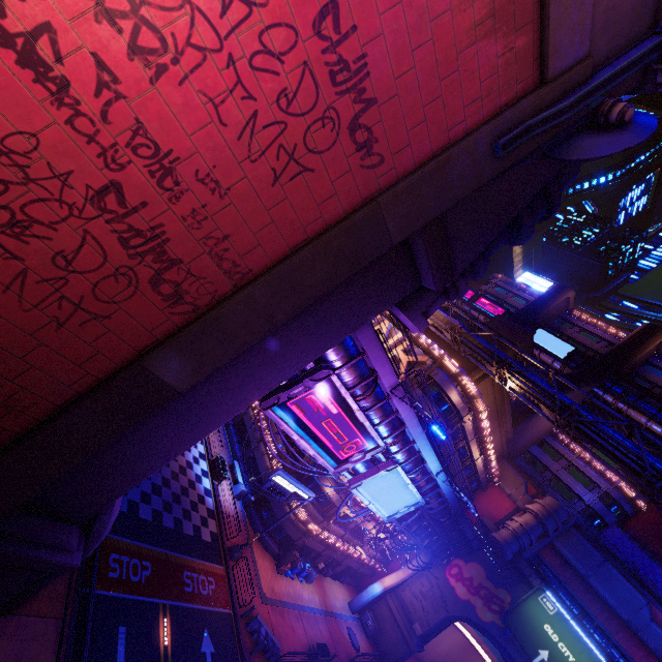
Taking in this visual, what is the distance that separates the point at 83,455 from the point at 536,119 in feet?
43.0

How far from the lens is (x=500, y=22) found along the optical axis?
268 inches

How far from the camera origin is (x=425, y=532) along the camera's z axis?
3005cm

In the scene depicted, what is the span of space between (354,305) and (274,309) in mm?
3221

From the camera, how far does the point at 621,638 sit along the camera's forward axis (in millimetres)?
31422

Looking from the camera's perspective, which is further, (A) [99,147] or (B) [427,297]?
(B) [427,297]

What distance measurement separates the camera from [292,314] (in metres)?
7.99

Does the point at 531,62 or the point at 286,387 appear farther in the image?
the point at 286,387

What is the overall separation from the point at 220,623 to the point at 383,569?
28422mm

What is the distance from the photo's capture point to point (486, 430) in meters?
32.9

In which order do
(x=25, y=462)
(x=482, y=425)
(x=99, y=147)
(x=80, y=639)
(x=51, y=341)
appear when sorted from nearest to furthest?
(x=99, y=147) → (x=51, y=341) → (x=25, y=462) → (x=80, y=639) → (x=482, y=425)

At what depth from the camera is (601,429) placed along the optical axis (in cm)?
1920

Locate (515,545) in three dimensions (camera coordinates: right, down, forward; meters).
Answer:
(19.28, 22.41, 34.56)

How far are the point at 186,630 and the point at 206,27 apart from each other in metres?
23.9

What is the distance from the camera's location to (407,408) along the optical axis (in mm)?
16484

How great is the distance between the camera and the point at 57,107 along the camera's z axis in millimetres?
4809

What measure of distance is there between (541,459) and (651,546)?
13847 mm

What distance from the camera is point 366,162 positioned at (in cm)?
715

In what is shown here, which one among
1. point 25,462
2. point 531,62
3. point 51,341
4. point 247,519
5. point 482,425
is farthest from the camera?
point 482,425

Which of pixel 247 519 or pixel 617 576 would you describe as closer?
pixel 247 519

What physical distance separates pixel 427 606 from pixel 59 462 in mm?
44005

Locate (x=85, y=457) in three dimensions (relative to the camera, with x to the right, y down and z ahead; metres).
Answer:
(-5.66, 2.92, 7.63)

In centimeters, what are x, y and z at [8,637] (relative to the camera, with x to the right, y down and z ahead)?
(-1048, 998, 1077)
